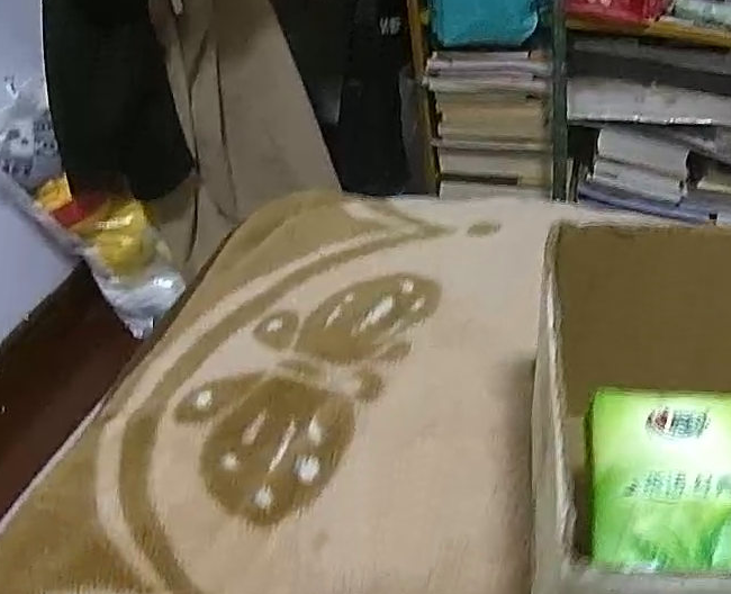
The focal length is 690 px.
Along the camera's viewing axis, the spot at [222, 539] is 30.9 cm out.
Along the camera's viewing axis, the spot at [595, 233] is 24.6 cm out.
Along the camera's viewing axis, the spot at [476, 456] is 31.1 cm out.
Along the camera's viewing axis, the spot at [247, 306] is 46.6 cm out.
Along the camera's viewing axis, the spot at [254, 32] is 96.1 cm out.
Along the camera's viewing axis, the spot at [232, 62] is 98.3 cm out.
